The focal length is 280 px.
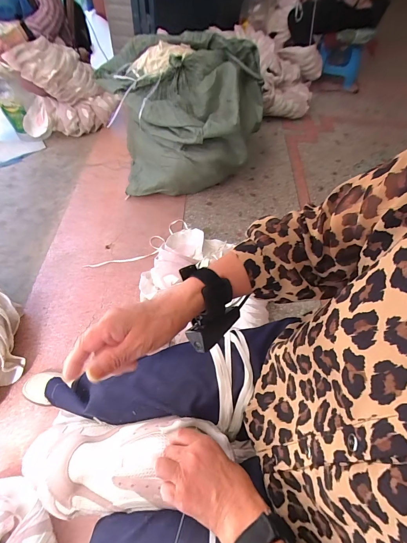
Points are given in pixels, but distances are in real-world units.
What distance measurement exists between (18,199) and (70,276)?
549 millimetres

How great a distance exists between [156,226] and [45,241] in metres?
0.448

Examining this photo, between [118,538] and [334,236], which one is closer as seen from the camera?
[334,236]

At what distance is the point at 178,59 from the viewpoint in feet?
3.398

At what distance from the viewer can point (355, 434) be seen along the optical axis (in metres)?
0.204

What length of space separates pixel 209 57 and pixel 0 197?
1.085 meters

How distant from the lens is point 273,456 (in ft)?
1.051

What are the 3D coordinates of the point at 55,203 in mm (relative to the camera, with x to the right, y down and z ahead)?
(-661, -304, 1239)

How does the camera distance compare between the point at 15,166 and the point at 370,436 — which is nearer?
the point at 370,436

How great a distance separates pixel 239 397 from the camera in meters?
0.407

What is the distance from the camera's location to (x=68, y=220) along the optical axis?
1161 millimetres

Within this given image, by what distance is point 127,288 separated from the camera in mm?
1001

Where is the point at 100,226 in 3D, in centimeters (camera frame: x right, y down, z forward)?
(-43.1, -18.9, 115.6)

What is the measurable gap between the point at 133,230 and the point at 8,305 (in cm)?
50.7

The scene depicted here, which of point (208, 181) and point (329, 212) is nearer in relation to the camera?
point (329, 212)

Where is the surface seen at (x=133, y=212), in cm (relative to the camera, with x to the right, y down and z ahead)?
(-30.2, -25.7, 119.6)

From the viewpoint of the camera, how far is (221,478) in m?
0.304

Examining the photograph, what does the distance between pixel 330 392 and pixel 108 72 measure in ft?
4.466

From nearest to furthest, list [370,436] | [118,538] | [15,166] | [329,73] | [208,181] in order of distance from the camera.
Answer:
[370,436]
[118,538]
[208,181]
[15,166]
[329,73]

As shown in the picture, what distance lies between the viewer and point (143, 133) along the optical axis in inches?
44.59

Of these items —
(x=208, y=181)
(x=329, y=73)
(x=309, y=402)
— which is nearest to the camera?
(x=309, y=402)

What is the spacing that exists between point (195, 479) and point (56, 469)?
0.192 metres

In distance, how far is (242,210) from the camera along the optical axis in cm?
127.3
